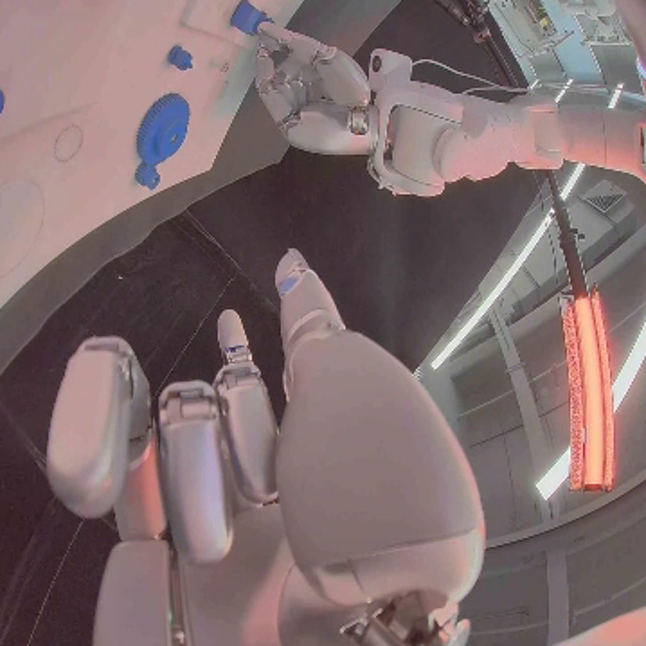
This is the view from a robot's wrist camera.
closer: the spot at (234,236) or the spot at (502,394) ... The spot at (234,236)
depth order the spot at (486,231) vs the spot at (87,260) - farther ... The spot at (486,231)
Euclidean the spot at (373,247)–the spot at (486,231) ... 49.8 centimeters
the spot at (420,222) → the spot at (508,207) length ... 42.2 centimeters
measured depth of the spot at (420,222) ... 85.3 centimeters
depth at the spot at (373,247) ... 89.0 centimeters
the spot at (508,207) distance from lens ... 82.8 centimeters
